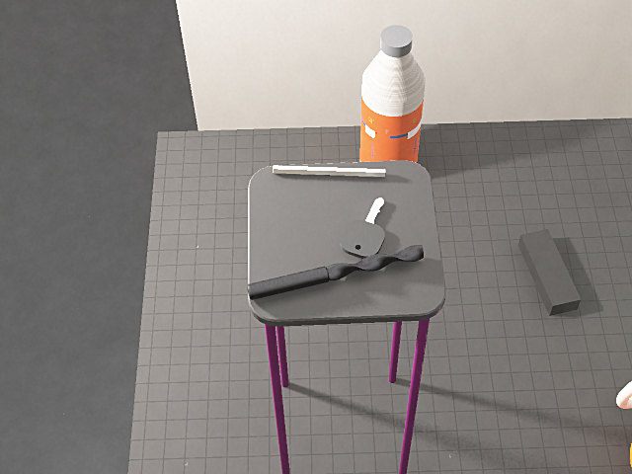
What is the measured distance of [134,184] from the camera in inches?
81.77

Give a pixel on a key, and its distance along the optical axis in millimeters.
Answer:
(363, 234), 660 millimeters

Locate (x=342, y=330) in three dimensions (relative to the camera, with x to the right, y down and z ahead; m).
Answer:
(0.026, 0.091, 0.982)

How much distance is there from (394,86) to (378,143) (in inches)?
3.17

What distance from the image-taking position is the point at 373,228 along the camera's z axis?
663 mm

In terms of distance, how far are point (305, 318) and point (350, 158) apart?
0.50 meters

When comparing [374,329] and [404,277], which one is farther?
[374,329]

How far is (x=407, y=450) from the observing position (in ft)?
2.71

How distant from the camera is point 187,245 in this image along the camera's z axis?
3.422 feet

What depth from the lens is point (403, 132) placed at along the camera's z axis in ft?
3.31

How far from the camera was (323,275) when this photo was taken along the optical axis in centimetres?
63.5

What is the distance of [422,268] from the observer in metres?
0.65

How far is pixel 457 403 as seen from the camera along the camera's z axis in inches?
36.81

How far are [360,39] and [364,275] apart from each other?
882 mm

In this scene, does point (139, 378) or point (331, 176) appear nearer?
point (331, 176)

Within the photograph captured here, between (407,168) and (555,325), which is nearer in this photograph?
(407,168)

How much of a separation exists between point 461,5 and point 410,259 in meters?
0.86

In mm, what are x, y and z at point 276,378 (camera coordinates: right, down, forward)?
(-28, 101, 712)
